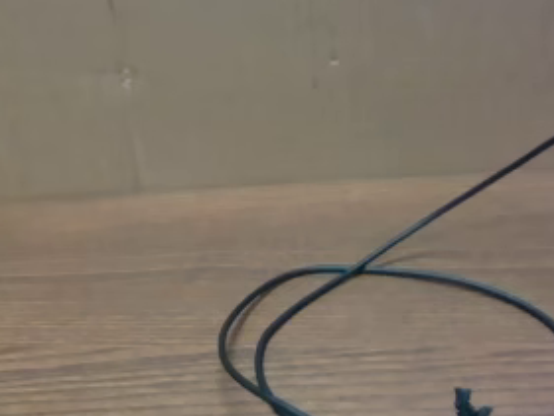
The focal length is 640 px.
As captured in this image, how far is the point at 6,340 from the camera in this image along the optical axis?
1.393 ft

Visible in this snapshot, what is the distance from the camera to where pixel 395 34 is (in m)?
0.585

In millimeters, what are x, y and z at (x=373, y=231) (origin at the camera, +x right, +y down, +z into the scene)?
(74, 19, 541)

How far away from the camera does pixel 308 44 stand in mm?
589

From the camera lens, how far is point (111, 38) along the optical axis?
23.04 inches

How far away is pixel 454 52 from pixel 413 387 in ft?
1.072

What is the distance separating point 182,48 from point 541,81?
0.311m

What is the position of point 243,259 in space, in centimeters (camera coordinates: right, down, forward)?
(-2.8, 4.1, 51.1)

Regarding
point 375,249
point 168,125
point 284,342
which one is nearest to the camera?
point 284,342

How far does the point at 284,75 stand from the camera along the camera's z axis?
60.0 centimetres

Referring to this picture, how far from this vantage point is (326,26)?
0.583m

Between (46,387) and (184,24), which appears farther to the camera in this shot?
(184,24)

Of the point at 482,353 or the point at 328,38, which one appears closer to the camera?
the point at 482,353

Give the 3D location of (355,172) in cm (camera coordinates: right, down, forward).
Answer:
(7.1, -3.3, 63.8)

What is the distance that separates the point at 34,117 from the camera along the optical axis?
0.616 metres

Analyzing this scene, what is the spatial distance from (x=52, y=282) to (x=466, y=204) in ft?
1.147

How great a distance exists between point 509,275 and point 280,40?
0.894 ft

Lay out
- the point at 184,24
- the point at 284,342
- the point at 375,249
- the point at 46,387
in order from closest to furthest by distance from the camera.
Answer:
the point at 46,387, the point at 284,342, the point at 375,249, the point at 184,24

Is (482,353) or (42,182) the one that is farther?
(42,182)

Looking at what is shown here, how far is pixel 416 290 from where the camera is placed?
18.16 inches

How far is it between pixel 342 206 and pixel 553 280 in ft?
0.591

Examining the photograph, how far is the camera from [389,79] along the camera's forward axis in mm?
601

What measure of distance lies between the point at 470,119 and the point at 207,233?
0.256m
